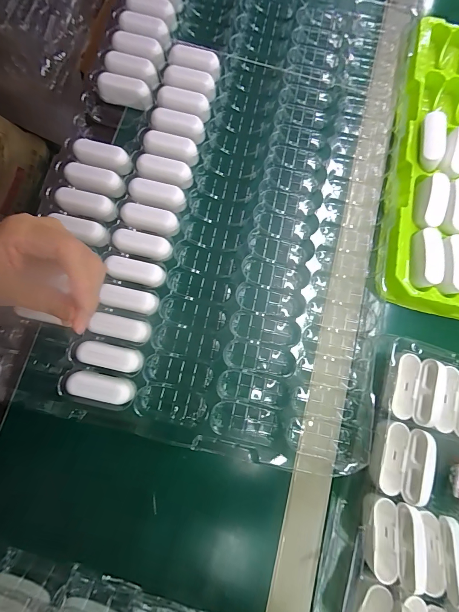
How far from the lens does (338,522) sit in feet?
1.145

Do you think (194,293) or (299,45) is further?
(299,45)

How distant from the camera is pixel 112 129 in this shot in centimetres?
34.7

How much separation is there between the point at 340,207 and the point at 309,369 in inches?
7.73

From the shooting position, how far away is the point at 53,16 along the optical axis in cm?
60.5

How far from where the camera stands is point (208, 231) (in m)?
0.342

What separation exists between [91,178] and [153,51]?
0.186 metres

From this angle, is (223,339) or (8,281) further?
(223,339)

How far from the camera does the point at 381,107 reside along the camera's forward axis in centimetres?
36.5

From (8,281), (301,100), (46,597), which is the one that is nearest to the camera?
(8,281)

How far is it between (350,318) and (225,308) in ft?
0.463

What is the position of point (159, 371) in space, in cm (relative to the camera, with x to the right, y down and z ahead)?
(-7.5, 6.9, 32.4)

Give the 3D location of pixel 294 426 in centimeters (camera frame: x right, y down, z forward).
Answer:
(6.8, 12.4, 31.8)

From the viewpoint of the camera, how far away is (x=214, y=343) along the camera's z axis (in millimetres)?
329

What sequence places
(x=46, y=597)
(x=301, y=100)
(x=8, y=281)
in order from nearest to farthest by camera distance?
(x=8, y=281)
(x=46, y=597)
(x=301, y=100)

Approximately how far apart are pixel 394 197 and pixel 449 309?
0.144 metres

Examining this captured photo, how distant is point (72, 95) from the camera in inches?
29.16

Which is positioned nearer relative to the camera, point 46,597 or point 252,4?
point 46,597

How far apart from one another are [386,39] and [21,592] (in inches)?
28.84

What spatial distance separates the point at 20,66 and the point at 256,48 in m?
0.629

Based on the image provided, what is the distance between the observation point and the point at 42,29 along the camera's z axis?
589 mm

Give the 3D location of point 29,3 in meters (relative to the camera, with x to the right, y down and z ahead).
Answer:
(-0.396, -0.599, 0.538)

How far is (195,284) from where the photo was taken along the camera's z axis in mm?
335
